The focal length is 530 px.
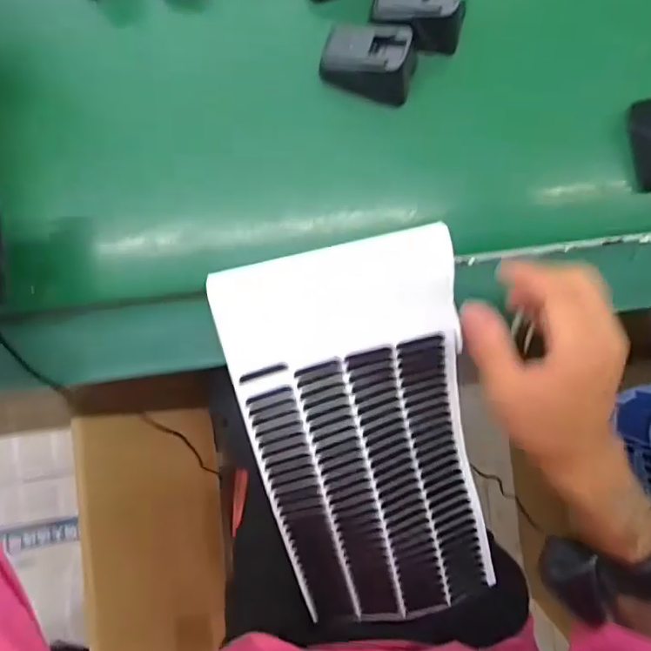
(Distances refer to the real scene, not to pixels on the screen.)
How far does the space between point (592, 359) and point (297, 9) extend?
33.2cm

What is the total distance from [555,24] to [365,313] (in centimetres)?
129.4

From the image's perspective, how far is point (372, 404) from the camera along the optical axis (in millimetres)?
405

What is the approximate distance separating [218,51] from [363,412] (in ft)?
1.009

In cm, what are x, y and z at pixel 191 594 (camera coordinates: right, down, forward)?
(-19.5, 39.0, 76.0)

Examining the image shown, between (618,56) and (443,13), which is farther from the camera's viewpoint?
(618,56)

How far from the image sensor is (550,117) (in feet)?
4.653

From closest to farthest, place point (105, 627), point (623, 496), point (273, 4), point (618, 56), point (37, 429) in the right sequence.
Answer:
point (623, 496) < point (273, 4) < point (105, 627) < point (37, 429) < point (618, 56)

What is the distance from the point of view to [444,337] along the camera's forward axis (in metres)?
0.392

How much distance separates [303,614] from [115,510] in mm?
352

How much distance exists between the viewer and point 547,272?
307 mm

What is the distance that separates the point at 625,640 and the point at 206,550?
0.584m

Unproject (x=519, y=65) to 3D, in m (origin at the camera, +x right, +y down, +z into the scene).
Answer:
(0.518, -0.695, 1.405)

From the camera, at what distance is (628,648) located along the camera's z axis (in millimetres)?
354

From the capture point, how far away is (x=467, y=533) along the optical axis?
44.9 cm

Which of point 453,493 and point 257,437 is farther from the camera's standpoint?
point 453,493

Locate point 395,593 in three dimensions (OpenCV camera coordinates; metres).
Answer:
(0.059, 0.226, 0.442)

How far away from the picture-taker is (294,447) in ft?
1.294

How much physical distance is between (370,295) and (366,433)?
110 millimetres

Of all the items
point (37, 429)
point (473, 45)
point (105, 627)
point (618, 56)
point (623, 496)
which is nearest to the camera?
point (623, 496)

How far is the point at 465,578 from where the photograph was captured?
45.7 cm

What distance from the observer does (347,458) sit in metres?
0.406

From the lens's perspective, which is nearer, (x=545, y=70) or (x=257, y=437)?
(x=257, y=437)
